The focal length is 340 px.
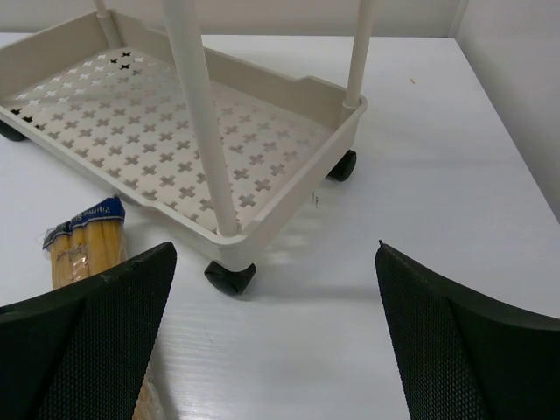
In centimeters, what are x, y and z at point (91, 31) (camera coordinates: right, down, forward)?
(-26.1, -23.4, 45.1)

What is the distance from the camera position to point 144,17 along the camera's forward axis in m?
0.568

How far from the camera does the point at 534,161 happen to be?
0.384 m

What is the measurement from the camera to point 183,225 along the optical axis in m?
0.234

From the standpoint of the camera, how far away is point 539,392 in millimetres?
56

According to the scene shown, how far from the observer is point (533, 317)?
0.075 meters

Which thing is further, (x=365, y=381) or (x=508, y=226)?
(x=508, y=226)

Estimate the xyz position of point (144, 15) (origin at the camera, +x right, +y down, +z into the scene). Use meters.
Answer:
(-0.237, -0.319, 0.564)

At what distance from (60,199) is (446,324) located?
376 millimetres

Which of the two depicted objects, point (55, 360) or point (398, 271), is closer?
point (55, 360)

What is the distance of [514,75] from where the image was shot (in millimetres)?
424

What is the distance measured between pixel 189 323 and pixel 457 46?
1.795ft

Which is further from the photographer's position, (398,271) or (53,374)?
(398,271)

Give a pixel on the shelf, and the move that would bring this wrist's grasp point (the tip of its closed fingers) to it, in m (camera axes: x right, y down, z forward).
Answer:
(289, 87), offset (0.007, -0.143, 0.207)

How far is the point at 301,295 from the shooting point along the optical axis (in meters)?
0.276

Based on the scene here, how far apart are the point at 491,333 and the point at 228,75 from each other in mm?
387

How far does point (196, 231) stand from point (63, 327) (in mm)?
147

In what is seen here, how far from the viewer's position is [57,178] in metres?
0.361
